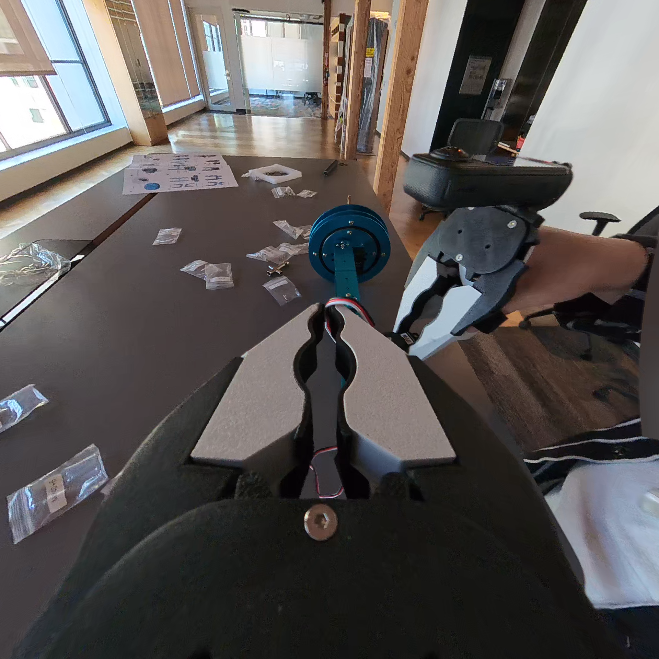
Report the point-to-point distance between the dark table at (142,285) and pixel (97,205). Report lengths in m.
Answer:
0.39 m
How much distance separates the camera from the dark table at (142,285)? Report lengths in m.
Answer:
0.43 m
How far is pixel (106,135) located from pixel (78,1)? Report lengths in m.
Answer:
1.76 m
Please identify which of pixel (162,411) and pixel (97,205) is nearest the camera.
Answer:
pixel (162,411)
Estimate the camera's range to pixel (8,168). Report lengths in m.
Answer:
3.06 m
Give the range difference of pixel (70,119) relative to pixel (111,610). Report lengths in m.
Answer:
4.23 m
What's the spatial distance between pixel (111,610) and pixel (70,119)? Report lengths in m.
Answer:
6.67 m
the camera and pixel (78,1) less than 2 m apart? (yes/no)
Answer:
no
